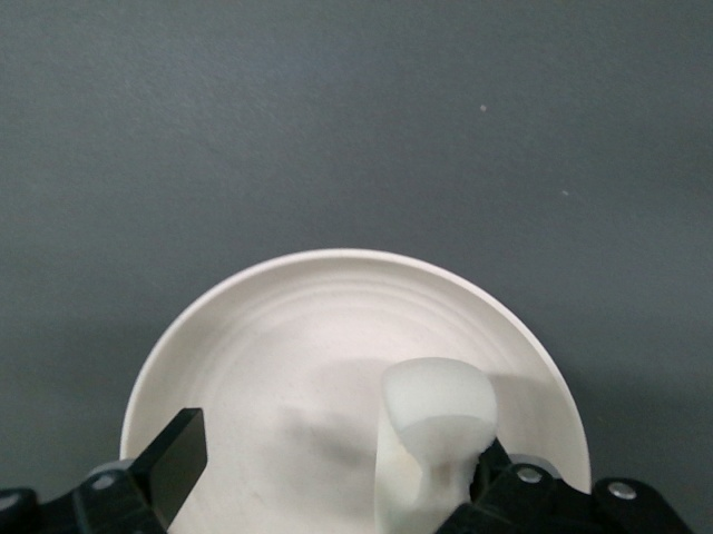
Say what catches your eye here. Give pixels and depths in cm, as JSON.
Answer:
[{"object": "bun", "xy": [437, 414], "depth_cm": 12.9}]

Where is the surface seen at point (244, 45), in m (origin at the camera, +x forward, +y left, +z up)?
(0.196, 0.053, 0.104)

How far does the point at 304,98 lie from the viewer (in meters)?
0.196

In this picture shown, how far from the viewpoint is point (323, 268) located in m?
0.189

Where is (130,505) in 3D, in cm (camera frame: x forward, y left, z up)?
(9.5, 5.1, -5.2)

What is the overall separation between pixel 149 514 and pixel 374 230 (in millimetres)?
140

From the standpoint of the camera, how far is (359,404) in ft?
0.658

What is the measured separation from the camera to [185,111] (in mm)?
201

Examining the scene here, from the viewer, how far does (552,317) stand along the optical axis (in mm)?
196

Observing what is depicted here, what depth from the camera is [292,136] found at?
0.651 feet

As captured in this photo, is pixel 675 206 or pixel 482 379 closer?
pixel 482 379

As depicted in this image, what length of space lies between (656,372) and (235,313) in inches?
7.60

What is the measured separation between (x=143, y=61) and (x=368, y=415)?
0.196 metres

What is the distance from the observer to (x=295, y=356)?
20.0cm

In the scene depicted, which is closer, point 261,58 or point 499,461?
point 499,461

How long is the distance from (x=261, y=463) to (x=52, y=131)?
18.9 centimetres

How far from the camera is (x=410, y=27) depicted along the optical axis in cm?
19.0

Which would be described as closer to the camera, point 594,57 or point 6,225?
point 594,57
